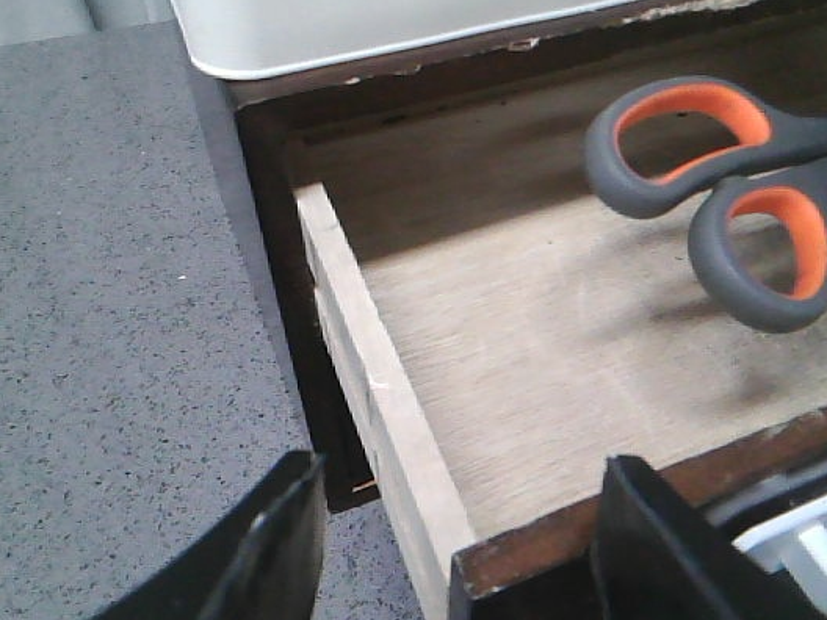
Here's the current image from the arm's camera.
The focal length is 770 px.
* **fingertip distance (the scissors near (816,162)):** 7 inches.
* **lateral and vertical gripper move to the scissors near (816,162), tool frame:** Right by 4 inches / up by 1 inch.
